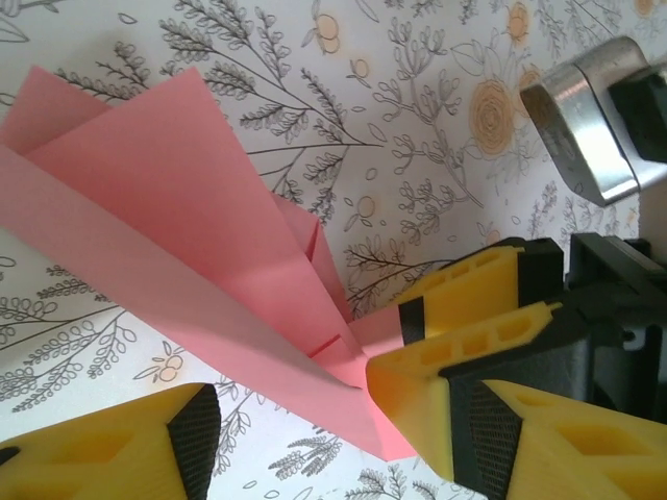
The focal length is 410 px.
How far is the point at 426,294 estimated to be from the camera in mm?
166

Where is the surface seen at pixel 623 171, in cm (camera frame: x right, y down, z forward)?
(7.7, -2.1, 10.8)

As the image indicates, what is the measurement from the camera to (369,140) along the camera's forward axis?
0.549 ft

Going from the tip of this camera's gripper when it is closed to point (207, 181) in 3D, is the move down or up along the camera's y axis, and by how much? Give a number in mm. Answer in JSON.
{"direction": "up", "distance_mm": 54}

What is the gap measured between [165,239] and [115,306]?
2.5cm

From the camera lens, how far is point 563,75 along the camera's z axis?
0.350ft

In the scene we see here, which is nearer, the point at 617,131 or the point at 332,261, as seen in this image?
the point at 617,131

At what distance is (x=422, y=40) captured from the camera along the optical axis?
178mm

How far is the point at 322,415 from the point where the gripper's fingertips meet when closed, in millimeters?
72

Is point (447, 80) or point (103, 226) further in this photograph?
point (447, 80)

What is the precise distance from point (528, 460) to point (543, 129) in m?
0.101

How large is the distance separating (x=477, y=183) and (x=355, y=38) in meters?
0.099

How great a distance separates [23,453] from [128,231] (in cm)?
6.0

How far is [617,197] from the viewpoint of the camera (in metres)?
0.112

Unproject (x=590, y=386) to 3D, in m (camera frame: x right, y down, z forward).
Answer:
(0.064, 0.034, 0.101)

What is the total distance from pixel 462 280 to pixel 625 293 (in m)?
0.062

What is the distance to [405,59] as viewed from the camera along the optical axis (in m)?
0.174

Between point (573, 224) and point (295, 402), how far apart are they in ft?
0.769

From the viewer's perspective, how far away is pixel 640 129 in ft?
0.330

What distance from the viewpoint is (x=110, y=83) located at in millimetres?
112

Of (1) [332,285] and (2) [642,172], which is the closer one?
(2) [642,172]

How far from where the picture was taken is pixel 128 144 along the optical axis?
0.108 meters

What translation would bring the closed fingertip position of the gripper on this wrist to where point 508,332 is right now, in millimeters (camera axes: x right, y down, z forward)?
(48, -11, 23)

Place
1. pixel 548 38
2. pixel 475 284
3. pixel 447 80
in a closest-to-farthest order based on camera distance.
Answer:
pixel 475 284, pixel 447 80, pixel 548 38

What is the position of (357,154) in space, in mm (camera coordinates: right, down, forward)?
(8, -39, 165)

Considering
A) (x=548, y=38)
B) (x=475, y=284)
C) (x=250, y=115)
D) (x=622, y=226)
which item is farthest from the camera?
(x=622, y=226)

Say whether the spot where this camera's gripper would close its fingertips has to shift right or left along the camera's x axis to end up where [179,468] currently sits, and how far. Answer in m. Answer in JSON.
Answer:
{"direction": "left", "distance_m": 0.030}
